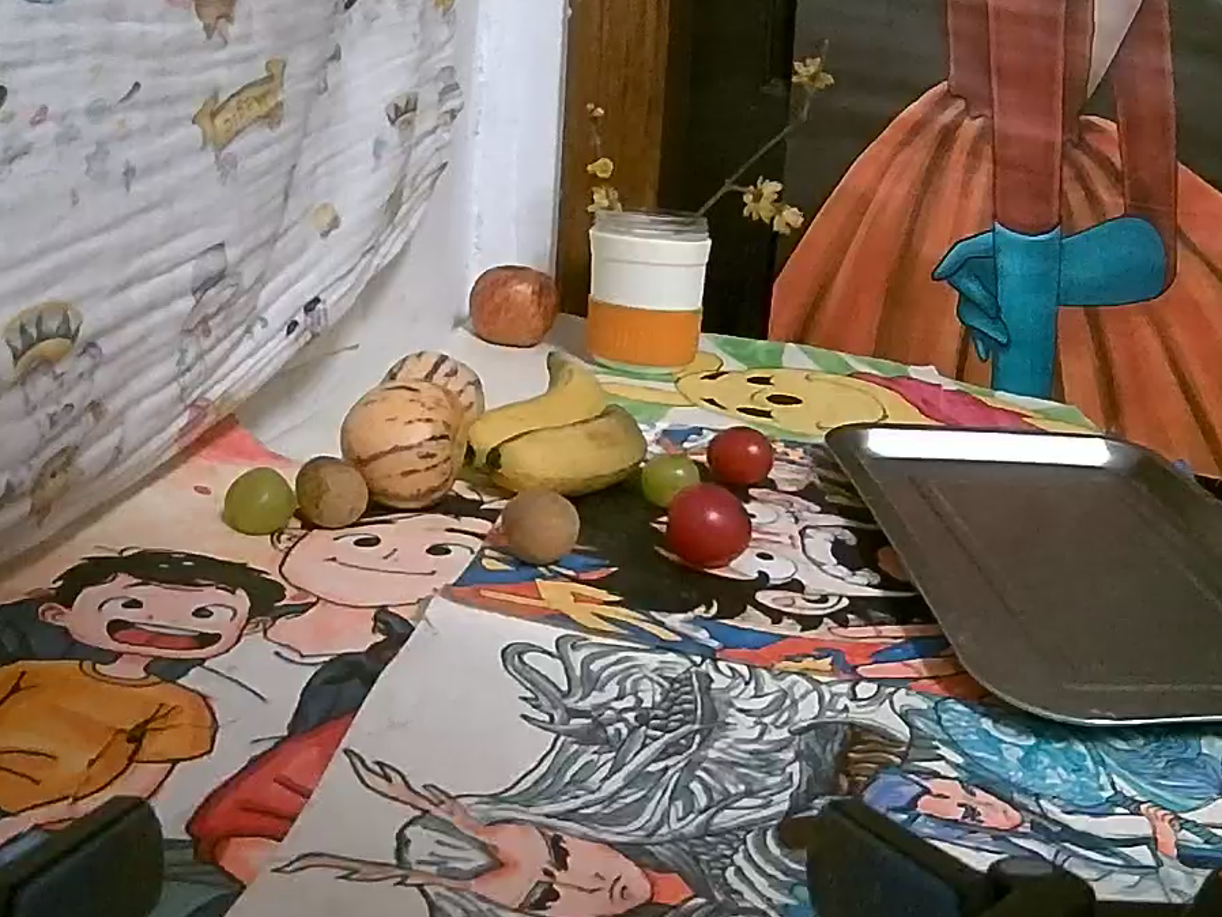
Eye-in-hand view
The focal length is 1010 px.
Judging by the image, how wide do you think the red cherry tomato seen at (x=705, y=524) is?
A. 32 mm
B. 16 mm
A

So how far away from us is the metal tray seen at (x=1090, y=585) in this picture?
A. 88 mm
B. 229 mm
C. 142 mm
D. 370 mm
D

what is distance of the red cherry tomato seen at (x=705, y=524) to the camera
A. 55 mm
B. 103 mm
C. 367 mm
D. 195 mm
C

